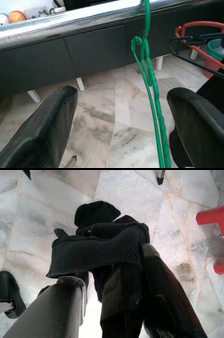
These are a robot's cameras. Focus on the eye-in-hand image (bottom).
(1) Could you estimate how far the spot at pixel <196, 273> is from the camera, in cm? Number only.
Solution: 73
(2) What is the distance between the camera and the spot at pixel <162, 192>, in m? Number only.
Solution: 0.66
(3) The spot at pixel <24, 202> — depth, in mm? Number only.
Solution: 552
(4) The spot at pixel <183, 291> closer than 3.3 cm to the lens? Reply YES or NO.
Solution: NO
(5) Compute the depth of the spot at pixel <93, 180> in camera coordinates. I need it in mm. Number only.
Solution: 599
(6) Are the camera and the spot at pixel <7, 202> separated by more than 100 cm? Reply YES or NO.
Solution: NO
